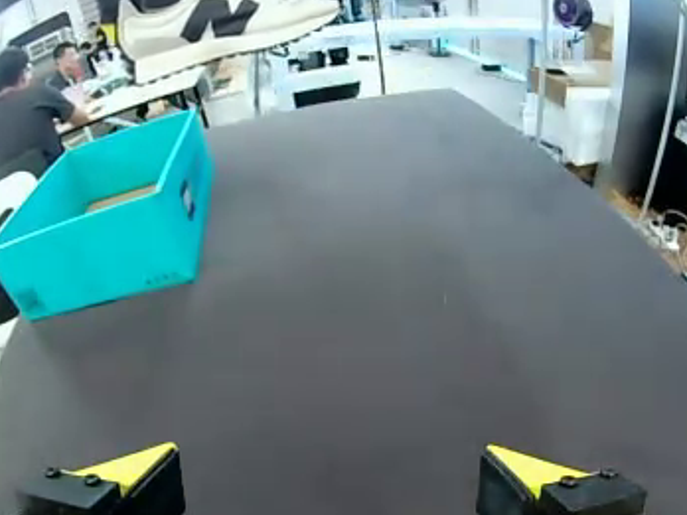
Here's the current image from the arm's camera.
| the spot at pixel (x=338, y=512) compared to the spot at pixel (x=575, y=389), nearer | the spot at pixel (x=338, y=512) |
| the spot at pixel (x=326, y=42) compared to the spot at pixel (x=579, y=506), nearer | the spot at pixel (x=579, y=506) |
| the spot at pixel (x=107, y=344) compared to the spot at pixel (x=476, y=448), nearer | the spot at pixel (x=476, y=448) |
